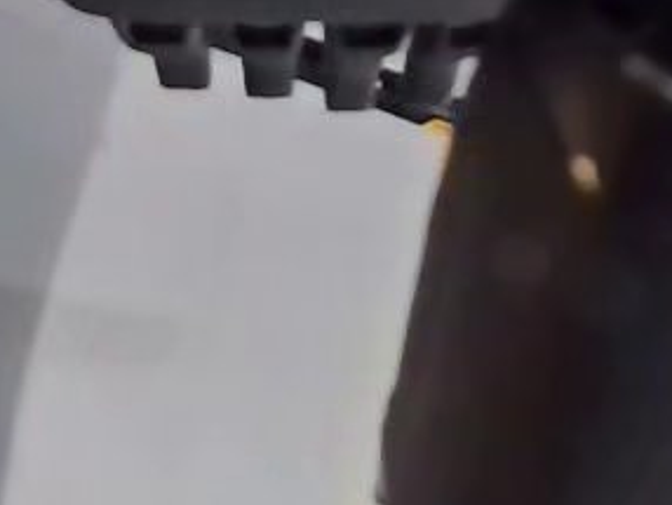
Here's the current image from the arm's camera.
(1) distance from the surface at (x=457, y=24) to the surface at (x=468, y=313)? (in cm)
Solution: I get 2.6 centimeters.
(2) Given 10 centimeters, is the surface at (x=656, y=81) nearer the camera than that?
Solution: Yes
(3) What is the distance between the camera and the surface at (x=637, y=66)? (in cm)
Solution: Depth: 4.8 centimeters.
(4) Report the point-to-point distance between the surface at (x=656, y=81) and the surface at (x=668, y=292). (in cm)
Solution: The distance is about 1.4 centimeters.
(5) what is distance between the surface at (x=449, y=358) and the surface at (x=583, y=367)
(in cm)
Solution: Looks like 1.2 centimeters.
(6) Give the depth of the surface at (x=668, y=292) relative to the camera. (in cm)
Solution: I'd estimate 4.8 centimeters.
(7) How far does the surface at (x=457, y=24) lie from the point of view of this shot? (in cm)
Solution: About 6.4 centimeters from the camera.
